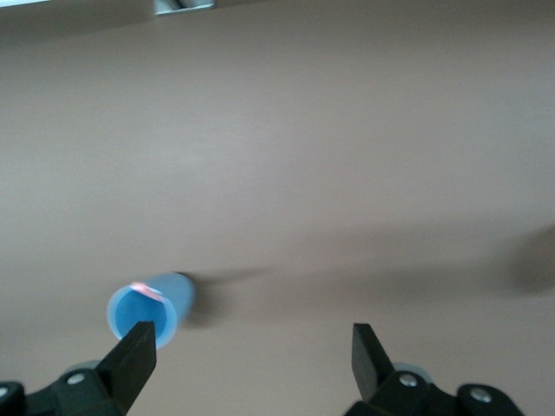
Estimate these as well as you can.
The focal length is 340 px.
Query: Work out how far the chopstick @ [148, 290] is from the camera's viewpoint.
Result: About 15.4 inches.
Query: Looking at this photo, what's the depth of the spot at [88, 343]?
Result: About 20.3 inches.
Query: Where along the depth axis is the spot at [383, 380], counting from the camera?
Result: About 4.3 inches.
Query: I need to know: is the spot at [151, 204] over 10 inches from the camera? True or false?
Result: True.
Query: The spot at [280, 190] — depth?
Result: About 18.5 inches.
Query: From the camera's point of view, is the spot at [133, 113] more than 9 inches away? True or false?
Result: True.
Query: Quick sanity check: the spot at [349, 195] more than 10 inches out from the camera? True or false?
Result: True.
